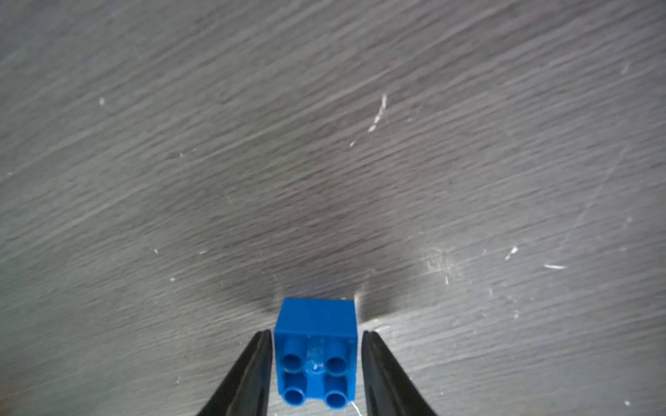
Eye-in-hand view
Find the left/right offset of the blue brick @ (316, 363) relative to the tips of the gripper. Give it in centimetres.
left 0.3 cm

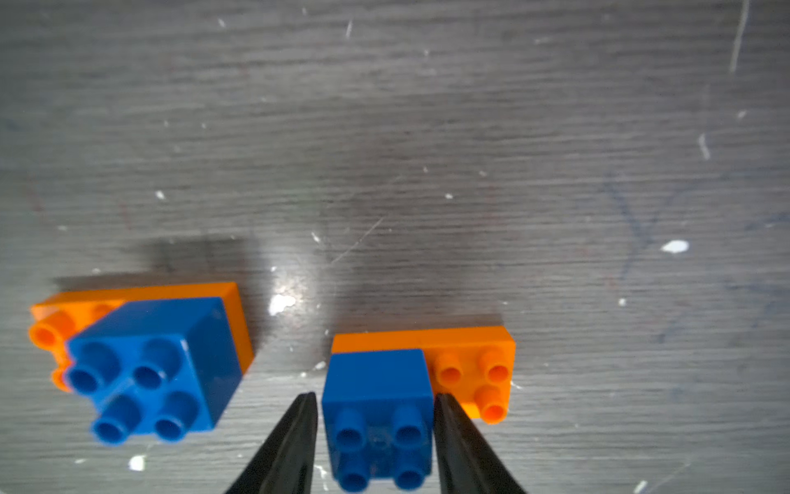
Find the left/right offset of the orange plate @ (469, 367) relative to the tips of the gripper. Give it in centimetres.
right 2.8 cm

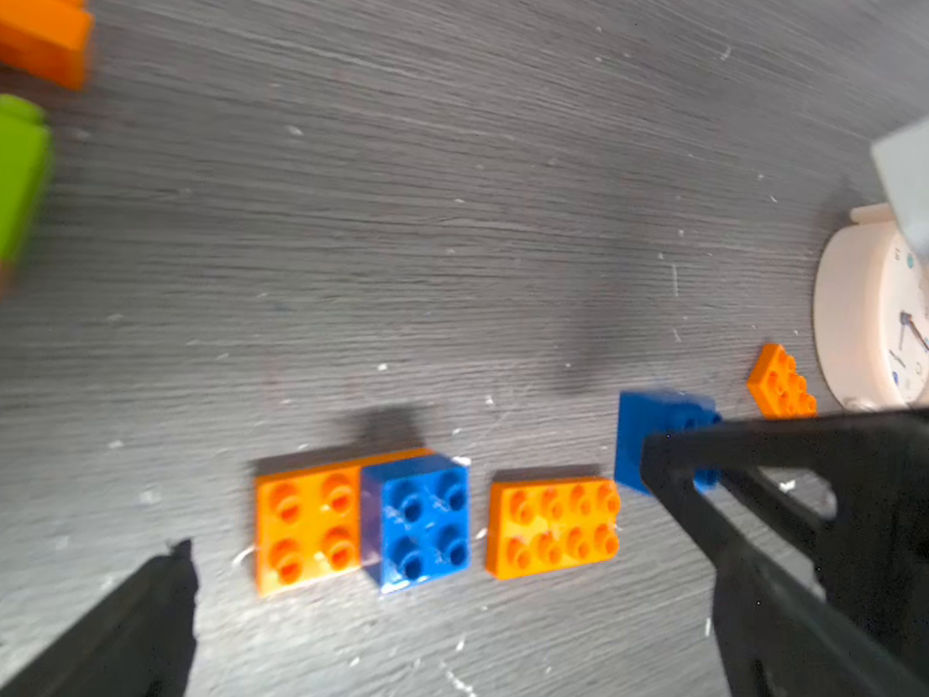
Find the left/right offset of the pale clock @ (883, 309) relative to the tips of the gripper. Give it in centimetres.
right 27.1 cm

